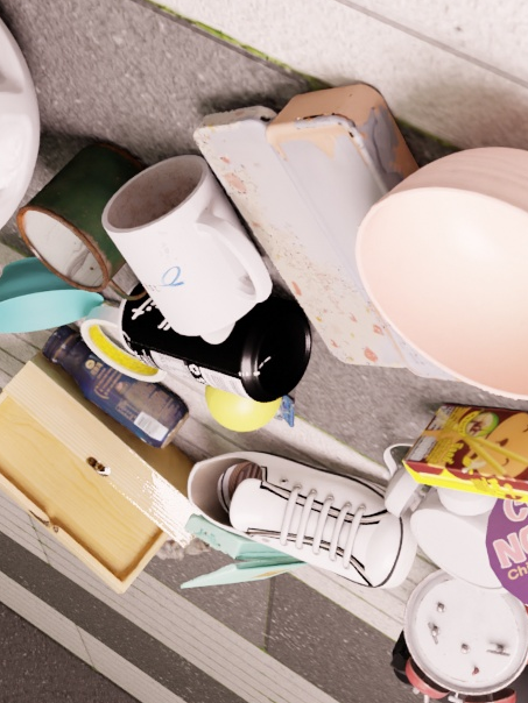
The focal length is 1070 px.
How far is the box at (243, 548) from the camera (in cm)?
110.2
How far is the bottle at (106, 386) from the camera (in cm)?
108.7
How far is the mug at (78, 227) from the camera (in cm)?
81.2
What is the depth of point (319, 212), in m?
0.67
